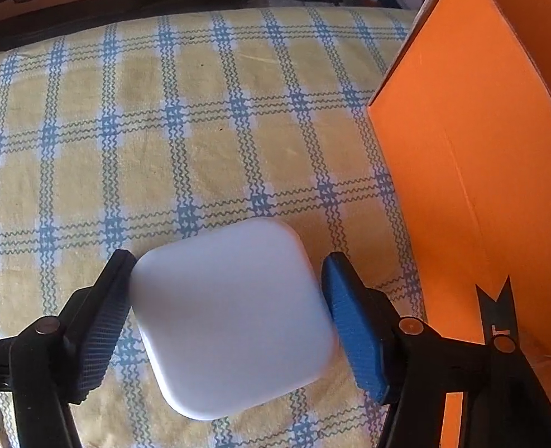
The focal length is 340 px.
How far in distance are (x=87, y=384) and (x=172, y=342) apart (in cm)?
3.3

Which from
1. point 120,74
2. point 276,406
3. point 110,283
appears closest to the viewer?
point 110,283

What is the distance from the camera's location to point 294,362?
4.14 inches

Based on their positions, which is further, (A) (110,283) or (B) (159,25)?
(B) (159,25)

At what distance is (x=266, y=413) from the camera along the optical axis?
116mm

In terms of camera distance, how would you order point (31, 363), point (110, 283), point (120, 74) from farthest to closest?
point (120, 74), point (110, 283), point (31, 363)

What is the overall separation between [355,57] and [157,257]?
148 mm

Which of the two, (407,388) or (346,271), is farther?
(346,271)

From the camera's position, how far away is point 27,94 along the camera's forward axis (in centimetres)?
12.6

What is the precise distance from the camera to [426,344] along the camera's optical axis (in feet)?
0.25

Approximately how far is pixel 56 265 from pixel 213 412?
8.0 cm

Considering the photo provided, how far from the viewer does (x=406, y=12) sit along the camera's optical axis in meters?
0.20

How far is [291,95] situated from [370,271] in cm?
8.8

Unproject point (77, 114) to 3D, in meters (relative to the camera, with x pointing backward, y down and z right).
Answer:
(-0.130, -0.047, -0.088)

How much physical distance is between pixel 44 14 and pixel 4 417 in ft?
1.63

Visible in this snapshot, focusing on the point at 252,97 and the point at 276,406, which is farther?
the point at 252,97

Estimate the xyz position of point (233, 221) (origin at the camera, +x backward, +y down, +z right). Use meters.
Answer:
(-0.134, -0.001, -0.016)

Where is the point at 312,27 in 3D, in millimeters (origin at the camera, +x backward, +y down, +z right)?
(-172, -109, 24)

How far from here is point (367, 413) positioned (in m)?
0.12

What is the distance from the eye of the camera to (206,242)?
11.1 centimetres

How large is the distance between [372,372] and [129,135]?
0.13 metres

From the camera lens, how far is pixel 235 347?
103 mm

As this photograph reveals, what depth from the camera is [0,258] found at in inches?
4.25
